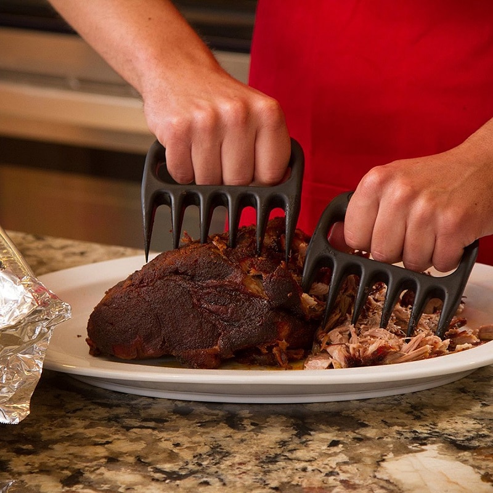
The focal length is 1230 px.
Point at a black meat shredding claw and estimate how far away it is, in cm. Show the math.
Pixel: (382, 274)
Edges: (307, 248), (459, 301)
Span in pixels = sqrt((459 - 307)^2 + (301 - 248)^2) = 161 px
Real span: about 11.0 cm
Distance = focal length * real span / span in pixels = 1230 * 11.0 / 161 = 84.0 cm
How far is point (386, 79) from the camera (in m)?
1.096
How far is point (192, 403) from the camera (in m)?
0.815
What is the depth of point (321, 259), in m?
0.858
